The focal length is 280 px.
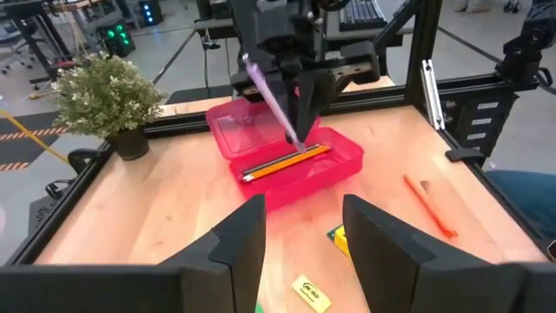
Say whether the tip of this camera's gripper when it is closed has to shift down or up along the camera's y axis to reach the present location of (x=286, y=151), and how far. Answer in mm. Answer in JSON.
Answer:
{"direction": "up", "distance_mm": 34}

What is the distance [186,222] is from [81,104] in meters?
0.281

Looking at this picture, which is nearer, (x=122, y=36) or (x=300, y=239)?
(x=300, y=239)

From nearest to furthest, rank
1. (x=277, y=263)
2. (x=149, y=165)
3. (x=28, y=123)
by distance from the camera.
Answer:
(x=277, y=263)
(x=149, y=165)
(x=28, y=123)

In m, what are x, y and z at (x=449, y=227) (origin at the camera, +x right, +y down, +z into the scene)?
(0.231, 0.093, 0.380)

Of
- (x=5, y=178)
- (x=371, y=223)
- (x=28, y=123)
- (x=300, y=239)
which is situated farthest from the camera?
(x=28, y=123)

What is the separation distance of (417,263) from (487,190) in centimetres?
47.6

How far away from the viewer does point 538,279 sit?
35 millimetres

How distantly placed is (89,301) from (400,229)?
69mm

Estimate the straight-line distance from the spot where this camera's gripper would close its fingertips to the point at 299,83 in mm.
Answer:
231

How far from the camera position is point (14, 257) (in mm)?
424

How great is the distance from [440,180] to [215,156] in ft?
1.406

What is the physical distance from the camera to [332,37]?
0.943 metres

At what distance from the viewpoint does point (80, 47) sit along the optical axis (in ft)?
11.866

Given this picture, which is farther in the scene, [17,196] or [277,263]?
[17,196]

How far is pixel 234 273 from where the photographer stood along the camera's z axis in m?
0.062

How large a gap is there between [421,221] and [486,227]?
3.20 inches

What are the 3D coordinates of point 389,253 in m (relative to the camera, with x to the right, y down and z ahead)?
(0.027, 0.024, 0.070)

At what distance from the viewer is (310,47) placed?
31.4 centimetres

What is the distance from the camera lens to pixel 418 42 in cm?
57.8

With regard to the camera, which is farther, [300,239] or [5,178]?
[5,178]

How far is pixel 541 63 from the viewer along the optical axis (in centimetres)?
232.4

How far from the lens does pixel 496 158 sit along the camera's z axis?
63.76 inches

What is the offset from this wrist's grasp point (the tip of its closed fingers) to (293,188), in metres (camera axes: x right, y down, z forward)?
(0.010, 0.025, 0.318)

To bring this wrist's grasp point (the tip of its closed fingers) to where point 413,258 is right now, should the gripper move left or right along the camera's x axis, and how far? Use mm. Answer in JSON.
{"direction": "right", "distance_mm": 19}

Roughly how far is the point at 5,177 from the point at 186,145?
251.3cm

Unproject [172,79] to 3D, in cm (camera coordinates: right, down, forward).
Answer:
(-123.5, -91.1, 320.9)
